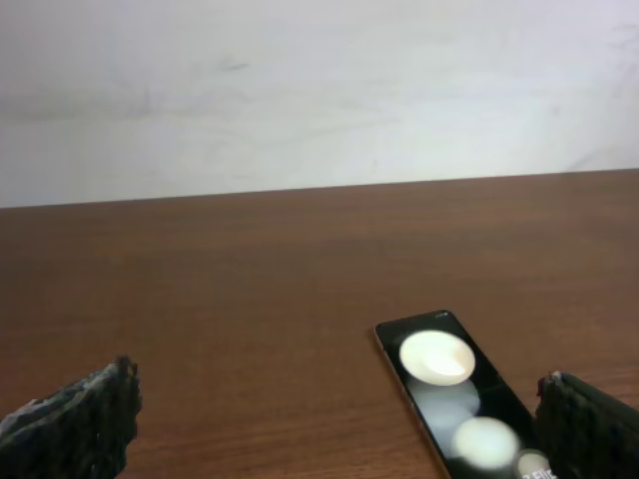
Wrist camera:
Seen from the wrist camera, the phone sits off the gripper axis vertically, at 6 inches down.
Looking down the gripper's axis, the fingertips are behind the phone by 5 inches.
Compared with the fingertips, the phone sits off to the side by 3 inches right.
